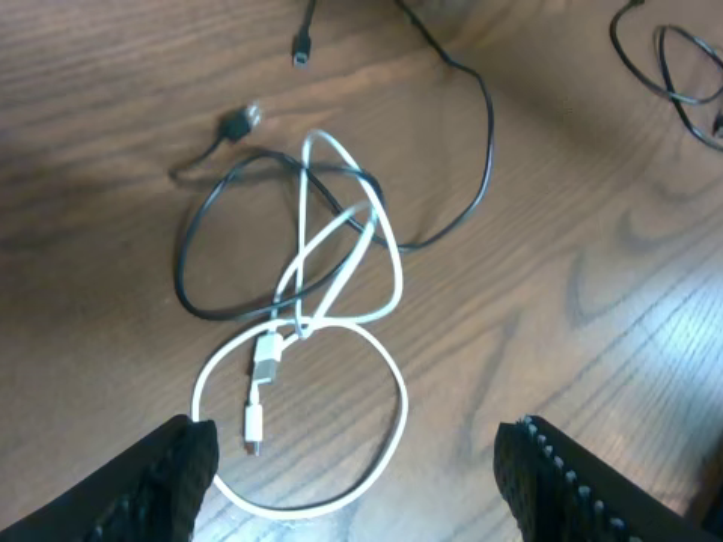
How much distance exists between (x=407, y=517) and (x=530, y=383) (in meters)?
0.122

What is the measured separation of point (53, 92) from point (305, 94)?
0.143 metres

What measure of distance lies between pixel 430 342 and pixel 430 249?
6.2 cm

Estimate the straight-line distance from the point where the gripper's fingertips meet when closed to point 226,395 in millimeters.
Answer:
172

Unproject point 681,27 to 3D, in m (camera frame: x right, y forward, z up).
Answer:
(0.353, 0.536, 0.268)

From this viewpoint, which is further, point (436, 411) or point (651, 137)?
point (651, 137)

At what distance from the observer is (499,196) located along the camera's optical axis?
0.362 m

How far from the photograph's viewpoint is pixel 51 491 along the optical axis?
0.211 m

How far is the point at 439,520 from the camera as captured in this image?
277mm

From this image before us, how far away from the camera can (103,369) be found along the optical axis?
0.231m

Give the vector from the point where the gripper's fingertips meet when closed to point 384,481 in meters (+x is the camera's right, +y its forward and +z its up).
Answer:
(0.014, 0.175, -0.083)

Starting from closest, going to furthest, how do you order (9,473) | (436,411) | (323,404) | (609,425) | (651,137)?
(9,473)
(323,404)
(436,411)
(609,425)
(651,137)

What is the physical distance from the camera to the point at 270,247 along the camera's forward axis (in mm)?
281

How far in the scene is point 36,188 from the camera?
0.241 meters

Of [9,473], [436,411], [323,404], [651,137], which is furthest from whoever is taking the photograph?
[651,137]

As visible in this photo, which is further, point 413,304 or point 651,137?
point 651,137

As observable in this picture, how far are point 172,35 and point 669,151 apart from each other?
443 millimetres

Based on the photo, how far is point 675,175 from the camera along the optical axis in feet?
1.498

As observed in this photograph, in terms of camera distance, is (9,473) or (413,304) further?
(413,304)

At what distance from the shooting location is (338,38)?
34.2 cm

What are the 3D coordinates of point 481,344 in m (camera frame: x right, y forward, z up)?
(0.078, 0.320, -0.048)

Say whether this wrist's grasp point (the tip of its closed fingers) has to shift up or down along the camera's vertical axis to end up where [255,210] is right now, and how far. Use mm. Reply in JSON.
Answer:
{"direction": "up", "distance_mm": 69}

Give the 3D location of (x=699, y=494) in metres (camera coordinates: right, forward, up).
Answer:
(0.252, 0.362, -0.167)

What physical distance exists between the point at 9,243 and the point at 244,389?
0.133 meters

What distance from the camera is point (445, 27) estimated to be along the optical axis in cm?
38.8

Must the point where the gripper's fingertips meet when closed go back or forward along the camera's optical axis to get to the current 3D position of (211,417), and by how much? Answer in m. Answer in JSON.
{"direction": "forward", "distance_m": 0.150}

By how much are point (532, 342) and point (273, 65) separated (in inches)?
9.98
